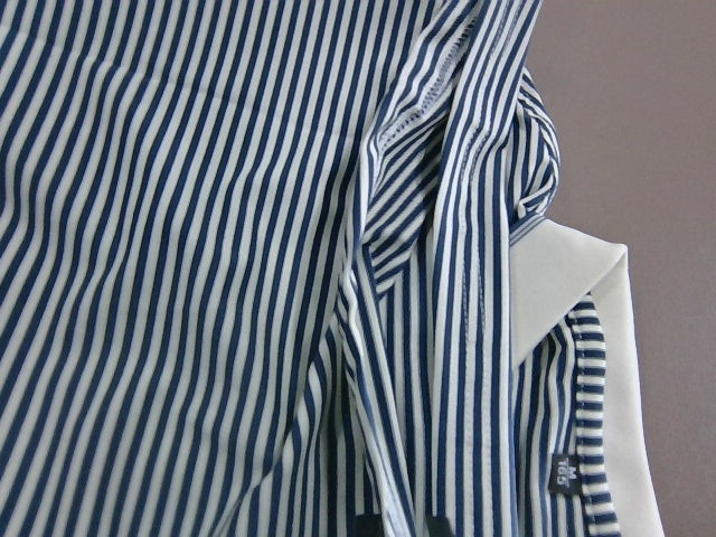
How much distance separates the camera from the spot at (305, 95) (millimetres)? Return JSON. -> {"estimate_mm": 211}
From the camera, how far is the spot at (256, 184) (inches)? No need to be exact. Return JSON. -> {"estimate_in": 8}
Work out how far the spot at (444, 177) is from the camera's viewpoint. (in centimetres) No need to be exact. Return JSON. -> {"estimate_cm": 20}
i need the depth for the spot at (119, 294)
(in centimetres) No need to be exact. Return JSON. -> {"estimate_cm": 18}
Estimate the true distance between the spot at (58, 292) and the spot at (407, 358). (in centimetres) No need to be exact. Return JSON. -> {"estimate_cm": 12}
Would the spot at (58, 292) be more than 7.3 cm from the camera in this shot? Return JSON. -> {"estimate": true}
